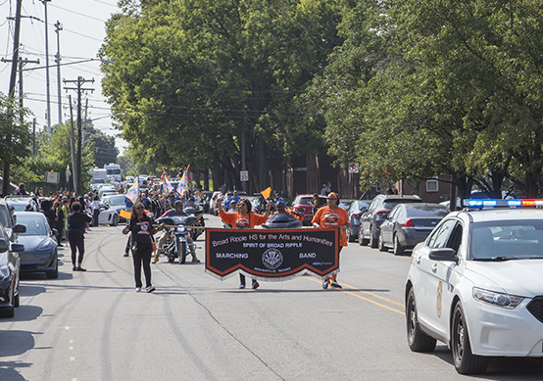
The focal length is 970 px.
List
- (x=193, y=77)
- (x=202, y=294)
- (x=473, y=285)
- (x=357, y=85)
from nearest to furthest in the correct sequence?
1. (x=473, y=285)
2. (x=202, y=294)
3. (x=357, y=85)
4. (x=193, y=77)

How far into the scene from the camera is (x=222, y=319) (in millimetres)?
14180

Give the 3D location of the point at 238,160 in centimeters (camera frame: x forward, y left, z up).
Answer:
(7421, 251, 233)

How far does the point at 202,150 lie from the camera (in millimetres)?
68700

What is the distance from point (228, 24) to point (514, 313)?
59626 mm

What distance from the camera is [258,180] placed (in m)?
71.3

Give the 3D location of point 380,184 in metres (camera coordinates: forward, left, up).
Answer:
(50.94, -5.78, 0.31)

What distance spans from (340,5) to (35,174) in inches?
976

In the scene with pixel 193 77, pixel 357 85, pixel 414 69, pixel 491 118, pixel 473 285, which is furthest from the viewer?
pixel 193 77

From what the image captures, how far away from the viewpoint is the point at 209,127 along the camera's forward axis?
221ft

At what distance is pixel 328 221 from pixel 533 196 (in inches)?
613

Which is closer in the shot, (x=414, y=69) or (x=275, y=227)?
(x=275, y=227)

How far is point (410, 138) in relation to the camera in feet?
119

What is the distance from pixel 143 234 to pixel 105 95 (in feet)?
189

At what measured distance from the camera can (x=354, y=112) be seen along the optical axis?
44593 millimetres

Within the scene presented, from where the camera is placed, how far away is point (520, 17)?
28356 mm

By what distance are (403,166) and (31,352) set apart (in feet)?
88.8

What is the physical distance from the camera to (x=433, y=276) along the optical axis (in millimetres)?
10270

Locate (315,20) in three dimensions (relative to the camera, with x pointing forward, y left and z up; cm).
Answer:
(6677, -302, 1179)

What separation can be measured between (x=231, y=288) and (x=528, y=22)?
542 inches

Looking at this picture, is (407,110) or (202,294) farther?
(407,110)

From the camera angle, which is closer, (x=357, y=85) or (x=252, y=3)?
(x=357, y=85)

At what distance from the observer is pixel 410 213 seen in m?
28.6
